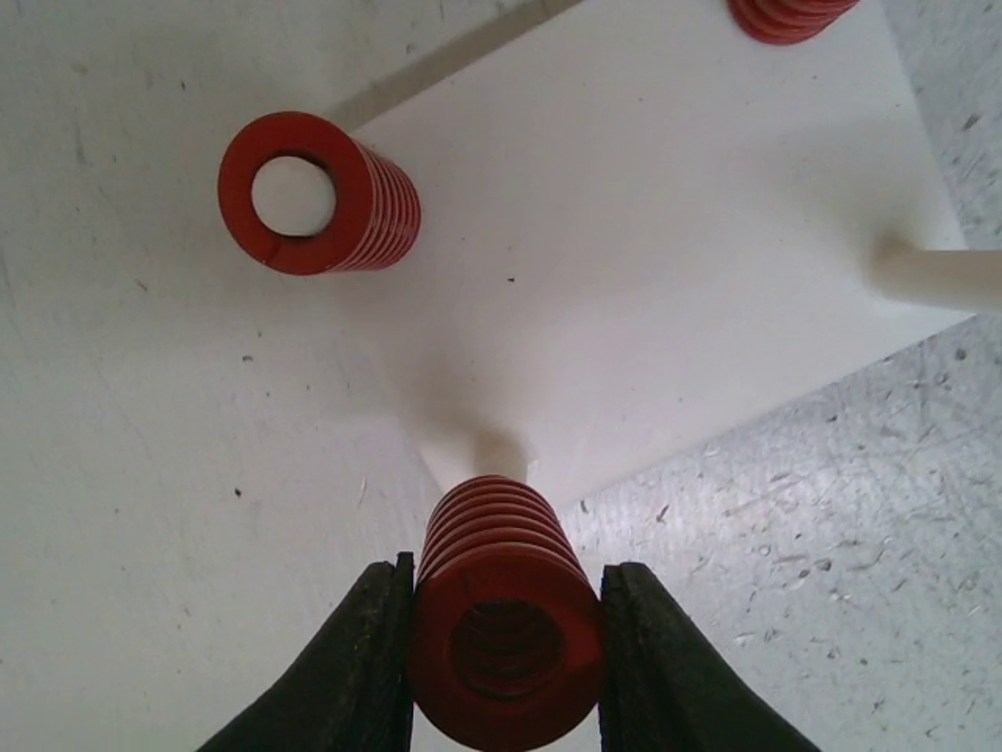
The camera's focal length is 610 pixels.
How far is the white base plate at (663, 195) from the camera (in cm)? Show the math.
Physical span ≈ 16.2 cm
Edges: (370, 347), (912, 97)
Span in pixels = √((912 - 370)² + (347 - 97)²) = 597 px
Distance = focal length · physical span / span in pixels = 610 · 16.2 / 597 = 16.6 cm
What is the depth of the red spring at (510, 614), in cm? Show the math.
Physical span ≈ 2.5 cm
Edges: (415, 614), (600, 614)
Span in pixels = 600 - 415 = 185 px
Distance = focal length · physical span / span in pixels = 610 · 2.5 / 185 = 8.2 cm
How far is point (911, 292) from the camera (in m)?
0.150
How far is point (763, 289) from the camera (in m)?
0.165
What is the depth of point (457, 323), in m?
0.171
